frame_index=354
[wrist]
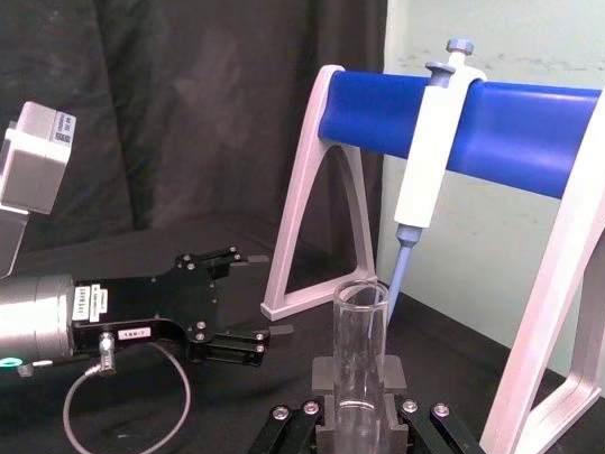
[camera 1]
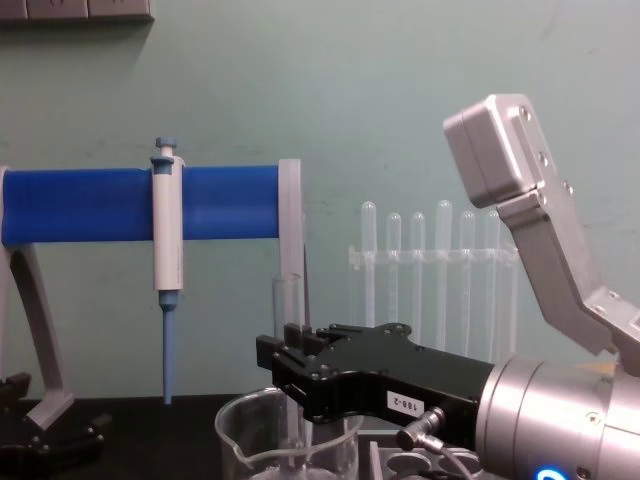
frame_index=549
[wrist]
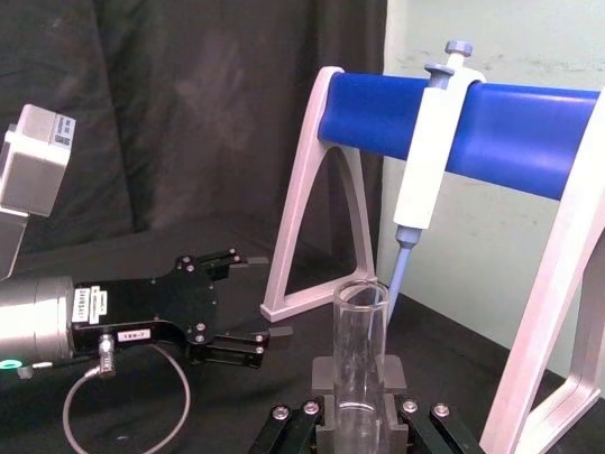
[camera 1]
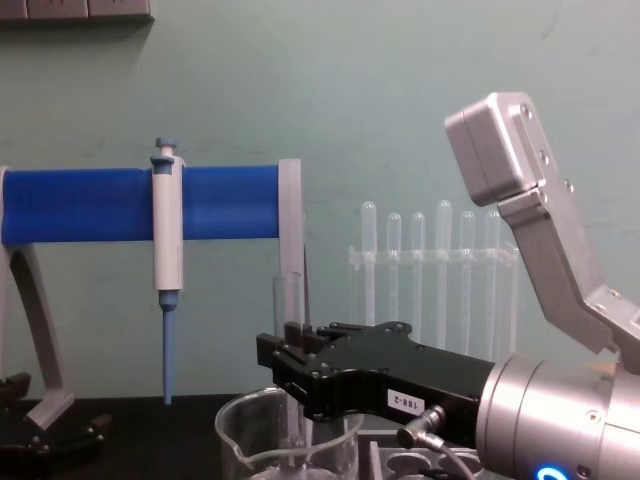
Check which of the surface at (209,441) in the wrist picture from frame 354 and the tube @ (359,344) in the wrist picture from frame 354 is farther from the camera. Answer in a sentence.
The surface at (209,441) in the wrist picture from frame 354, it's more distant.
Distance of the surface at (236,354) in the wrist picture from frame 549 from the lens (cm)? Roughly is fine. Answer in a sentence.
That's 32 cm.
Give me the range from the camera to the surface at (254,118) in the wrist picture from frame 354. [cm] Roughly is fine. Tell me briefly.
Roughly 78 cm from the viewpoint.
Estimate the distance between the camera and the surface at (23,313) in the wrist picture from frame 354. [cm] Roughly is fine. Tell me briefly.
Maybe 28 cm.
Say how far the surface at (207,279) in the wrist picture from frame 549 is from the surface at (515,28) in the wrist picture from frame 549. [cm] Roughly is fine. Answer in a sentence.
I get 60 cm.
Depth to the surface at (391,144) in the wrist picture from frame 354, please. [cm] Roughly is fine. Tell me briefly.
Estimated at 38 cm.
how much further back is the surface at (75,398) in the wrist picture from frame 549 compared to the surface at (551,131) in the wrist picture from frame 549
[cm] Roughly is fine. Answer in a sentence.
The surface at (75,398) in the wrist picture from frame 549 sits 11 cm further back.
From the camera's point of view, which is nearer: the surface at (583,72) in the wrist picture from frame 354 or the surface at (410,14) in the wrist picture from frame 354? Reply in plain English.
Closer: the surface at (583,72) in the wrist picture from frame 354
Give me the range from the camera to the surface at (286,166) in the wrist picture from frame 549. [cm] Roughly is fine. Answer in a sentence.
It's 83 cm away.
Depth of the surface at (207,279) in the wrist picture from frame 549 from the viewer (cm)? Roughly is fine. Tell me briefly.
About 35 cm from the camera.
